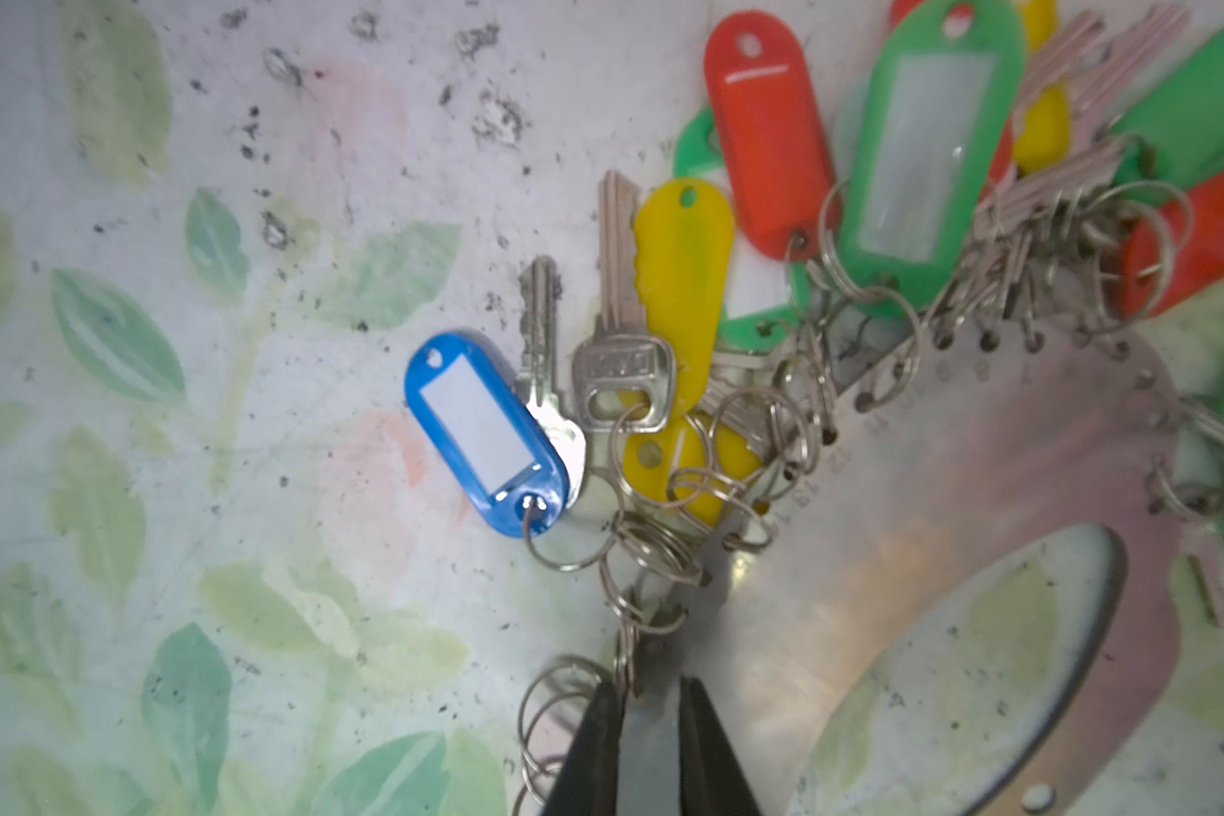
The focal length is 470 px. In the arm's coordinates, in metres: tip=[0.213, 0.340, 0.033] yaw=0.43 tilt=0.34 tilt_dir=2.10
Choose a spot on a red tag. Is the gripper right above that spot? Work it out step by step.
Red tag: pixel (760, 91)
Where the gripper would land: (644, 657)
Gap right in the picture ≈ 0.025 m
Gap up in the picture ≈ 0.116 m
Picture right, in the arm's axes = (cos(yaw), sin(yaw)) = (cos(0.43), sin(0.43)) = (0.909, 0.417)
Picture up, in the arm's axes = (-sin(yaw), cos(yaw)) = (-0.417, 0.909)
Move = gap right × picture right + gap up × picture up = 0.025 × (0.909, 0.417) + 0.116 × (-0.417, 0.909) = (-0.026, 0.116) m
Goal = tip + move = (0.213, 0.340) + (-0.026, 0.116) = (0.187, 0.456) m
Length of the move = √((-0.026)² + 0.116²) = 0.119 m
Lined up (within 0.02 m)? 0.119 ≥ 0.02, so no
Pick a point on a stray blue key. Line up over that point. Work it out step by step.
Stray blue key: pixel (488, 437)
Where the gripper would land: (644, 657)
Gap right in the picture ≈ -0.036 m
Gap up in the picture ≈ 0.048 m
Picture right, in the arm's axes = (cos(yaw), sin(yaw)) = (cos(0.43), sin(0.43)) = (0.909, 0.417)
Picture up, in the arm's axes = (-sin(yaw), cos(yaw)) = (-0.417, 0.909)
Move = gap right × picture right + gap up × picture up = -0.036 × (0.909, 0.417) + 0.048 × (-0.417, 0.909) = (-0.053, 0.029) m
Goal = tip + move = (0.213, 0.340) + (-0.053, 0.029) = (0.160, 0.369) m
Length of the move = √((-0.053)² + 0.029²) = 0.060 m
Lined up before the move (within 0.02 m)? 0.060 ≥ 0.02, so no
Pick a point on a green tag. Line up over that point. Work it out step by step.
Green tag: pixel (945, 82)
Where the gripper would land: (644, 657)
Gap right in the picture ≈ 0.051 m
Gap up in the picture ≈ 0.106 m
Picture right, in the arm's axes = (cos(yaw), sin(yaw)) = (cos(0.43), sin(0.43)) = (0.909, 0.417)
Picture up, in the arm's axes = (-sin(yaw), cos(yaw)) = (-0.417, 0.909)
Move = gap right × picture right + gap up × picture up = 0.051 × (0.909, 0.417) + 0.106 × (-0.417, 0.909) = (0.002, 0.118) m
Goal = tip + move = (0.213, 0.340) + (0.002, 0.118) = (0.215, 0.458) m
Length of the move = √(0.002² + 0.118²) = 0.118 m
Lined up before the move (within 0.02 m)? 0.118 ≥ 0.02, so no
